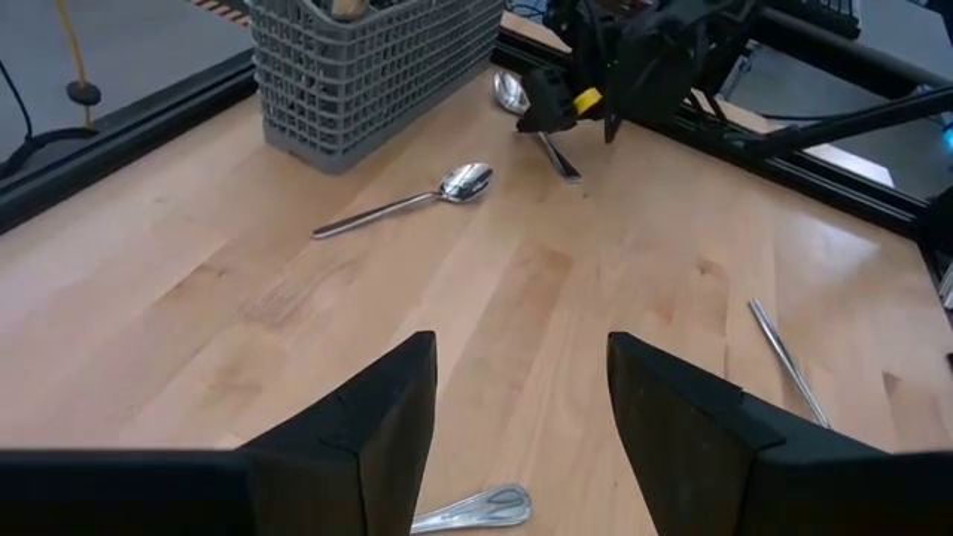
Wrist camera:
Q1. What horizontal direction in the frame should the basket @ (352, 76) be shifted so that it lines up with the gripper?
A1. right

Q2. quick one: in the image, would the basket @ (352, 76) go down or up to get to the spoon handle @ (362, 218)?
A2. down

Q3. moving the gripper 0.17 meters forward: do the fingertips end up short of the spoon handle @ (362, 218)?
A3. Yes.

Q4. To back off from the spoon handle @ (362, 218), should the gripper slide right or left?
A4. right

